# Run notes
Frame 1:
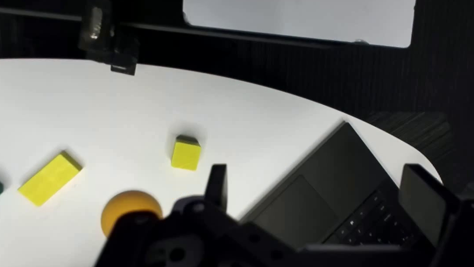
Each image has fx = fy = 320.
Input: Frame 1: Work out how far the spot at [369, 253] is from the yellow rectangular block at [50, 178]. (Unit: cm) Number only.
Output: 36.6
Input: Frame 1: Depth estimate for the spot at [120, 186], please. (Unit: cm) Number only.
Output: 39.5
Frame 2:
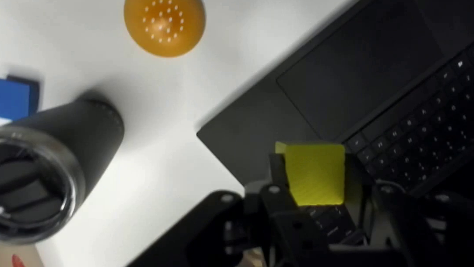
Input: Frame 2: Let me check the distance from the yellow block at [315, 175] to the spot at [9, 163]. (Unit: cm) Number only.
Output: 17.3
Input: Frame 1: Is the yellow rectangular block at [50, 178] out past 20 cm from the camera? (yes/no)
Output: Yes.
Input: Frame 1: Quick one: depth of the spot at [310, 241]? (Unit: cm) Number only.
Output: 45.8
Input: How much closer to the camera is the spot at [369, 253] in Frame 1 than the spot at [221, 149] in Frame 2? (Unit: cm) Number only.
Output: 24.9
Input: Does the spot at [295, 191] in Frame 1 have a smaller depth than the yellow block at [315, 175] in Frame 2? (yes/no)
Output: No.
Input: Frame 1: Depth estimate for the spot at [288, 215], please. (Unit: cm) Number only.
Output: 44.5
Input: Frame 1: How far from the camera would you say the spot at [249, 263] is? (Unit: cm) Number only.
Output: 8.3
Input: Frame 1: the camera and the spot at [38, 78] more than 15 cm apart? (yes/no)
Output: Yes.
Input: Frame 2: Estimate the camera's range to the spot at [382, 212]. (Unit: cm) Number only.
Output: 10.5
